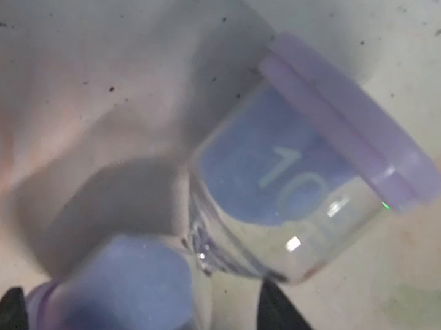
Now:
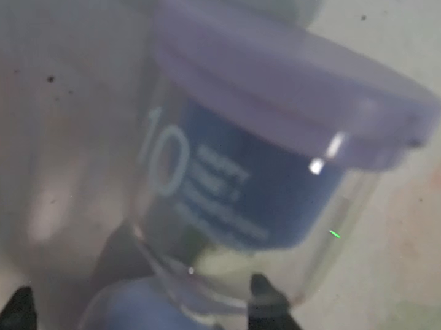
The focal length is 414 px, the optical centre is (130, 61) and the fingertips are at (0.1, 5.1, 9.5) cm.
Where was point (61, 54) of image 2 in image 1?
[120, 69]
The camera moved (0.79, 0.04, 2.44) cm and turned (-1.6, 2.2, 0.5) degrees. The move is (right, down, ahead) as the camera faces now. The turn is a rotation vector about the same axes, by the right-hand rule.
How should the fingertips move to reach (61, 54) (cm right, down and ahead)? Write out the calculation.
Match in image 1: (120, 69)
Lens distortion: small
With the camera's turn undone = (120, 69) rotated by (1.6, -2.2, -0.5) degrees = (104, 58)
Shift in x = 104 - 61 = 43 px
Pixels from centre = 104 - 130 = -26 px
Depth = (focal length · move right - pixels from centre · move ahead) / shift = (414 · 0.79 - (-26) · 2.44) / 43 = (327.06 - (-63.44)) / 43 = 390.5 / 43 = 9.1 cm
Right of the camera = (x - centre x) · depth / focal length = (61 - 130) · 9.1 / 414 = -1.5 cm
Down from the camera = (y - centre y) · depth / focal length = (54 - 61) · 9.1 / 414 = -0.2 cm
Offset = (right, down, depth) - fingertips = (-1.5, -0.2, 9.1) - (0.1, 5.1, 9.5) = (-1.6, -5.3, -0.4) cm
Would closing now pinch that exact spot? no
